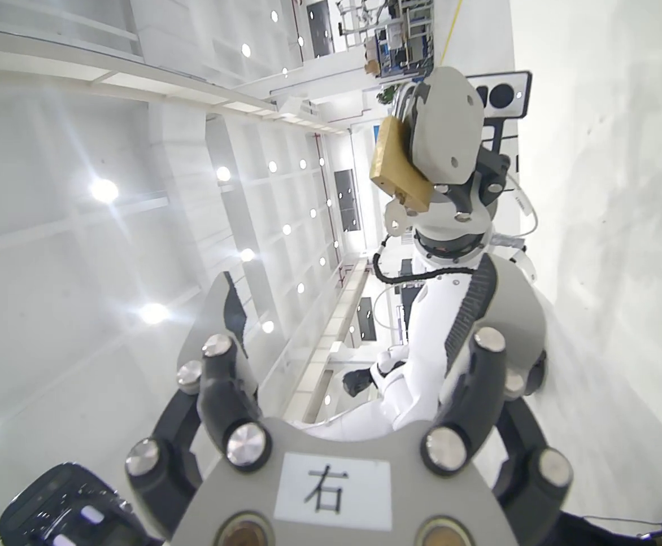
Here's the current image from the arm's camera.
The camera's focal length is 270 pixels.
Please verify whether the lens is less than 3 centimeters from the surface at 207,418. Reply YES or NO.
NO
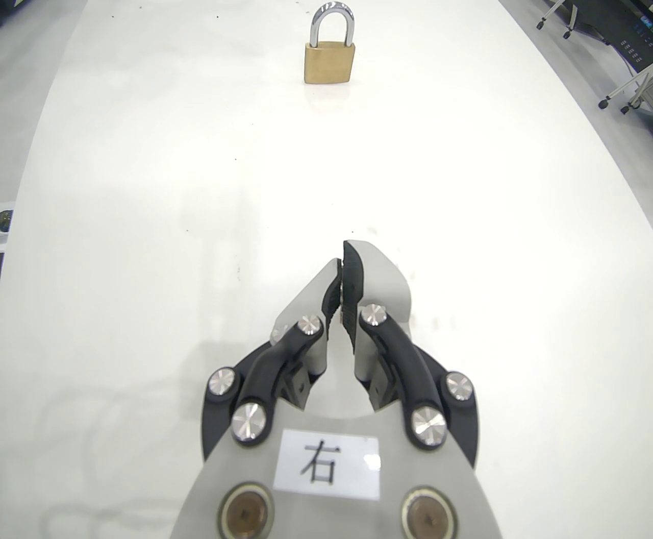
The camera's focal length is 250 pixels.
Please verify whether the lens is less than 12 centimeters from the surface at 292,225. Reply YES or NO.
NO
